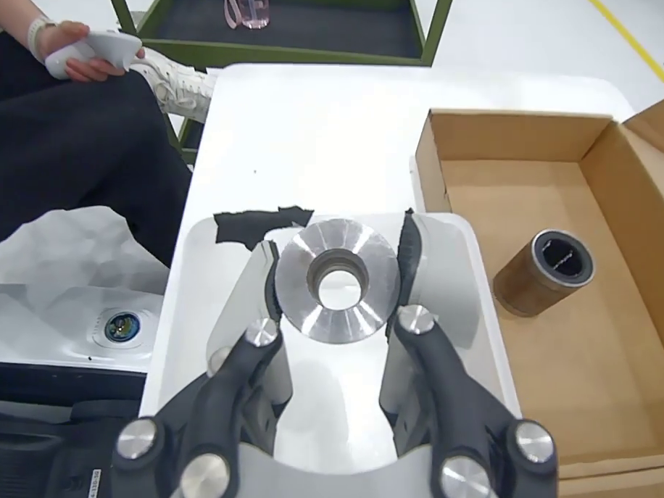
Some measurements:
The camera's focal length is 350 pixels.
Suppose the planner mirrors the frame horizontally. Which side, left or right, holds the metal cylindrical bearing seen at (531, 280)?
left
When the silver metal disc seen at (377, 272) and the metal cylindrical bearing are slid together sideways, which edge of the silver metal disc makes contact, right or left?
right
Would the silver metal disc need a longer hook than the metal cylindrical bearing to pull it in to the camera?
no
